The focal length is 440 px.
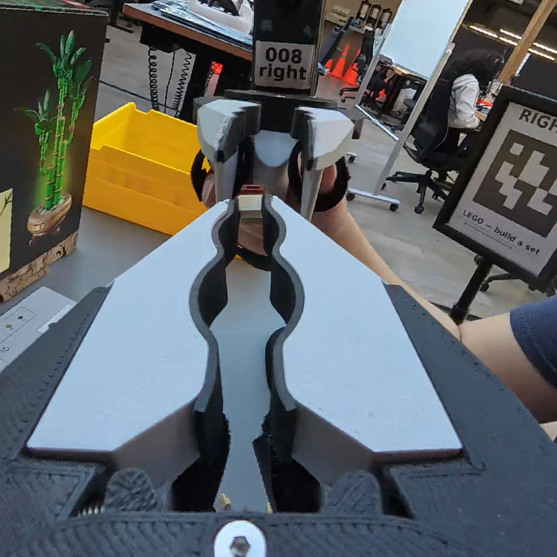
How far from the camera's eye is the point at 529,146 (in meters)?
0.819

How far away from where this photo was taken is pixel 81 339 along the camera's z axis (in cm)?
8.2

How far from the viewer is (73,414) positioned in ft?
0.229

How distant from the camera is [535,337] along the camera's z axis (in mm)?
401

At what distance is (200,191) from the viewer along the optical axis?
0.319 meters

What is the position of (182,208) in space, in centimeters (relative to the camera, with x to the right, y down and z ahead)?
(-13.2, -9.9, 58.2)

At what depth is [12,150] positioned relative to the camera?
336 millimetres

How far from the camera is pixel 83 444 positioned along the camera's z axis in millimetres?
66

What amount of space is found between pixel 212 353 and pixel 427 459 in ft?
0.124

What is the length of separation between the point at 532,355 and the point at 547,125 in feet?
1.885

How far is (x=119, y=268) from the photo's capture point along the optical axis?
51.3 cm

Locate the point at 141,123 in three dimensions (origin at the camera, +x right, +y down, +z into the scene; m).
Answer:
(-0.233, -0.263, 0.706)

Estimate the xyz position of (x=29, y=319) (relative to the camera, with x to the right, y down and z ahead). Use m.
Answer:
(-0.237, 0.036, 0.408)

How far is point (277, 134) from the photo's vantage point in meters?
0.274
